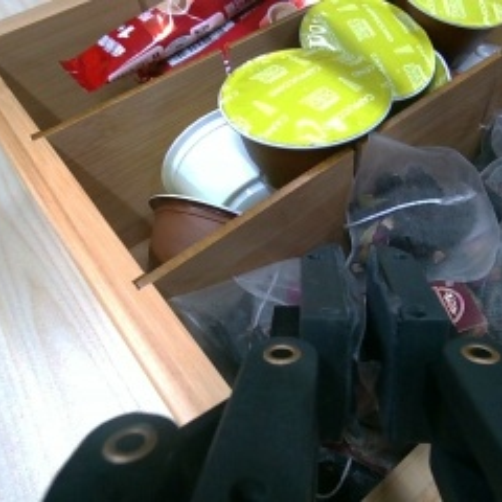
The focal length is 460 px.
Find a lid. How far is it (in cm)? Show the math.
Position in the image: (306, 97)
Edges: (220, 98), (390, 98)
Span in the image = 390 − 220 = 170 px
Actual span ≈ 5.1 cm
Depth = focal length × actual span / span in the image = 460 × 5.1 / 170 = 13.8 cm
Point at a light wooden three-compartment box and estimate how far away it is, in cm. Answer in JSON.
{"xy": [84, 141], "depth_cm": 14.9}
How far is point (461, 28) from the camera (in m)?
0.174
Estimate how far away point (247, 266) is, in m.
0.126
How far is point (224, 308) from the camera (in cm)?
10.8
